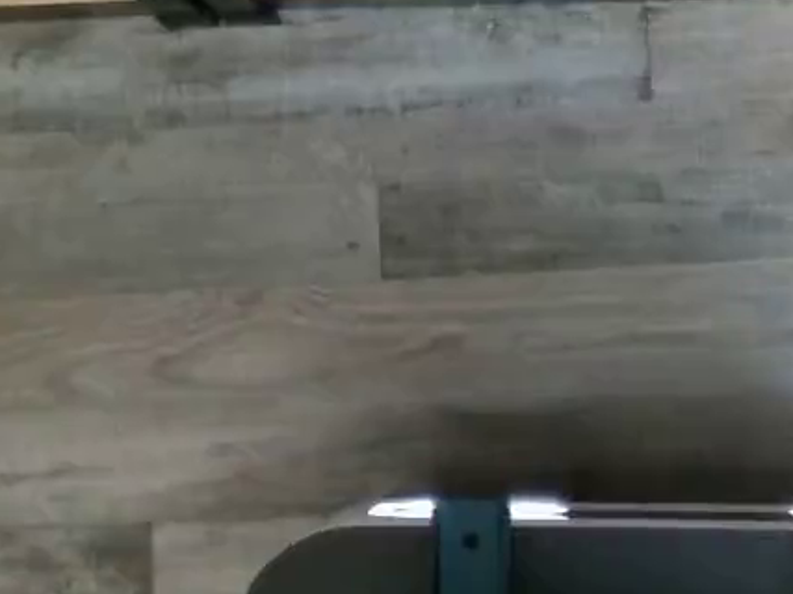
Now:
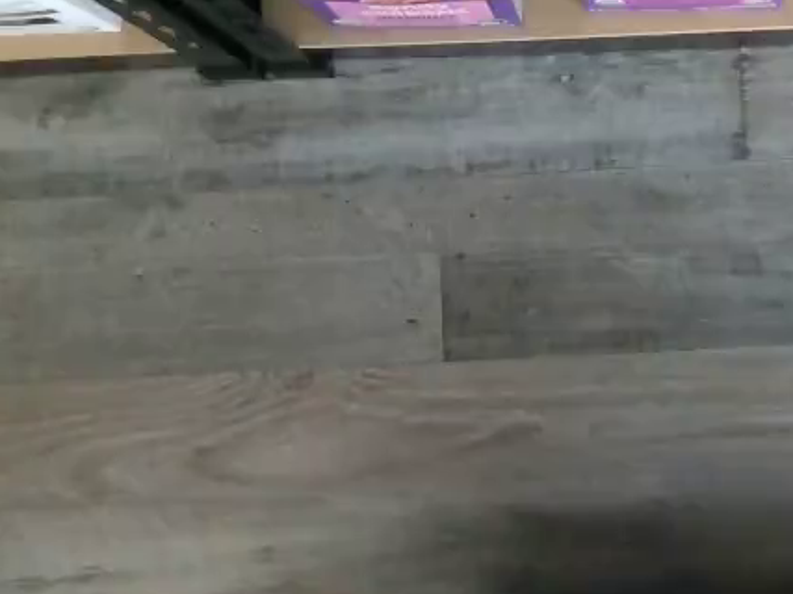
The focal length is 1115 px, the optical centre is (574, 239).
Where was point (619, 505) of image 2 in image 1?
[536, 404]
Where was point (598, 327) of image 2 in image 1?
[519, 249]
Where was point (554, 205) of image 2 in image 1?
[480, 140]
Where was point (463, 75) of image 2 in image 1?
[398, 23]
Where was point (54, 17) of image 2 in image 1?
out of view
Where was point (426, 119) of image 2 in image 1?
[364, 63]
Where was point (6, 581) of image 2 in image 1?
out of view
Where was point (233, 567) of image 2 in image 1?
[192, 461]
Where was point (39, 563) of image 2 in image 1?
[16, 460]
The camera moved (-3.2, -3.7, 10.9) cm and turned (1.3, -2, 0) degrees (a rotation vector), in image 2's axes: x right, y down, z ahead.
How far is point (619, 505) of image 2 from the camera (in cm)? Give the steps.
In image 1: (536, 404)
Lens distortion: small
With the camera's turn undone = (536, 404) rotated by (-1.3, 2, 0) degrees = (575, 430)
Disparity in y = 430 - 505 = -75 px
Pixels from centre = 430 - 239 = 191 px
Depth = (focal length * move down - pixels from centre * move ahead) / disparity = (1115 * (-3.7) - 191 * 10.9) / (-75) = (-4125.5 - 2081.9) / (-75) = -6207.4 / (-75) = 82.8 cm
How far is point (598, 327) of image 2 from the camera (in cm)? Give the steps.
In image 1: (519, 249)
Lens distortion: small
With the camera's turn undone = (519, 249) rotated by (-1.3, 2, 0) degrees = (558, 274)
Disparity in y = 274 - 327 = -53 px
Pixels from centre = 274 - 239 = 35 px
Depth = (focal length * move down - pixels from centre * move ahead) / disparity = (1115 * (-3.7) - 35 * 10.9) / (-53) = (-4125.5 - 381.5) / (-53) = -4507 / (-53) = 85.0 cm
